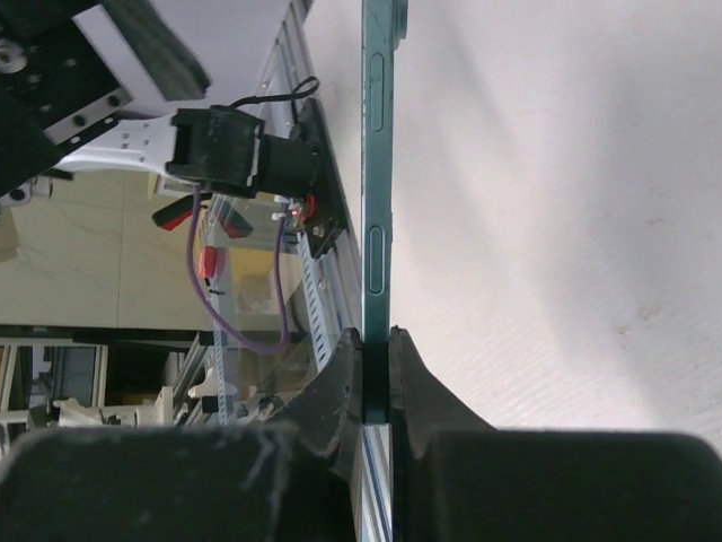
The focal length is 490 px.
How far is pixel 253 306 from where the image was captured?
2.553ft

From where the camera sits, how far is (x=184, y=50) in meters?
0.210

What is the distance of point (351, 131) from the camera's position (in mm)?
489

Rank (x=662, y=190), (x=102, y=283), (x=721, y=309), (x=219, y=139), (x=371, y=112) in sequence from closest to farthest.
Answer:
(x=371, y=112) < (x=721, y=309) < (x=662, y=190) < (x=219, y=139) < (x=102, y=283)

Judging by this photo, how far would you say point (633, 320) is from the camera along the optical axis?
0.220 meters

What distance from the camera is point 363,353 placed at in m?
0.117

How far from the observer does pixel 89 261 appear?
2.629m

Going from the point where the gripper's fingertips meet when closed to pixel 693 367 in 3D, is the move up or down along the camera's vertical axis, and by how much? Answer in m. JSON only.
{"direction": "down", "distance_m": 0.021}

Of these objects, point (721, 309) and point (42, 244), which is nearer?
point (721, 309)

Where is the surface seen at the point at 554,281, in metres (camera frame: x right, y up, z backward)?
(0.106, -0.006, -0.260)

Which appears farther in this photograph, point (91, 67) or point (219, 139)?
point (219, 139)

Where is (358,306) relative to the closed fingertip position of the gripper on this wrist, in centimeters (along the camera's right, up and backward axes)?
(-0.8, -1.3, -29.7)

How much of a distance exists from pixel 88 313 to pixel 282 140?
7.834 feet

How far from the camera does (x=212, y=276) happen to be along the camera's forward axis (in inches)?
36.32

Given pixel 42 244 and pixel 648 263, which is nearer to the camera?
pixel 648 263

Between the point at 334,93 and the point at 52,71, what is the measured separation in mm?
331

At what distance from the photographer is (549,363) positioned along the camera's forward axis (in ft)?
0.846

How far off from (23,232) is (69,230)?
0.661ft

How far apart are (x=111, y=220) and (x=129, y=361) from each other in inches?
31.42

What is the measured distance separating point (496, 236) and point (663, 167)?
105 millimetres

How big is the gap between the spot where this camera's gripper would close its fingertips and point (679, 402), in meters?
0.143

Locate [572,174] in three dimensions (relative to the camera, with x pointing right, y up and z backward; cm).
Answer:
(11.4, 5.2, -25.6)

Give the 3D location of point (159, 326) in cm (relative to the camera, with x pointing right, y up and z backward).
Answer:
(-107.0, -29.9, -263.9)

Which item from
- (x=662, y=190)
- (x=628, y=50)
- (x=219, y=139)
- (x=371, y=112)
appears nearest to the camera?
(x=371, y=112)

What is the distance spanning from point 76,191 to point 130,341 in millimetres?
924

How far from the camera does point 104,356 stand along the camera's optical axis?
8.246 ft

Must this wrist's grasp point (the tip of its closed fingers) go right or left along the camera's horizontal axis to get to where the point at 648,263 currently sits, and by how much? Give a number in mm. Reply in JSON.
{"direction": "right", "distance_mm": 126}
